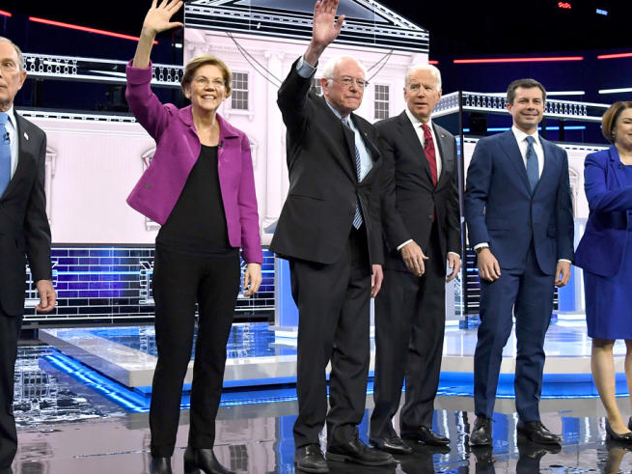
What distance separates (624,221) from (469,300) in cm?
940

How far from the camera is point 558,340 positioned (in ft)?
21.4

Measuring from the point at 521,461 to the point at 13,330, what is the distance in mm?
1915

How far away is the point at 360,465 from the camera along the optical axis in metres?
2.58

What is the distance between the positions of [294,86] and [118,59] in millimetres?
12989

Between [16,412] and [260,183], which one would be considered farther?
[260,183]

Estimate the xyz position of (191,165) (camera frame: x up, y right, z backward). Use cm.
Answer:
(24, -43, -235)

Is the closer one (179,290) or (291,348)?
(179,290)

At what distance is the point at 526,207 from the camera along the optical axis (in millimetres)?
3062

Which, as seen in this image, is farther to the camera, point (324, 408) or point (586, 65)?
point (586, 65)

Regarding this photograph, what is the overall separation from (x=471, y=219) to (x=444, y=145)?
1.15 feet

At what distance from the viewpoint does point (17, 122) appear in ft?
7.51

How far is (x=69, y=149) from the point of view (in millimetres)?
10131

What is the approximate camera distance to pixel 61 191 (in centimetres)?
1010

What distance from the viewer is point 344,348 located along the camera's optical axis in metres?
2.64

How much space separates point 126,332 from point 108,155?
3123 mm

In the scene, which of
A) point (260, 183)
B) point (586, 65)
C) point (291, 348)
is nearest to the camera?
point (291, 348)

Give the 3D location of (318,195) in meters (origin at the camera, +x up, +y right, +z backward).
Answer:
(0.15, 0.01, -2.56)

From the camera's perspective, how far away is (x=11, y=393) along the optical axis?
7.35 feet

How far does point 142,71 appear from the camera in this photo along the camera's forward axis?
2.25 meters

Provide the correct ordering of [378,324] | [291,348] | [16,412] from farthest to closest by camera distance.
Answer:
[291,348] → [16,412] → [378,324]

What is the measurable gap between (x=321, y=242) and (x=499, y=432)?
1407mm

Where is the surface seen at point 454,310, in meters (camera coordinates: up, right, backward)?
(-0.97, 1.83, -9.17)
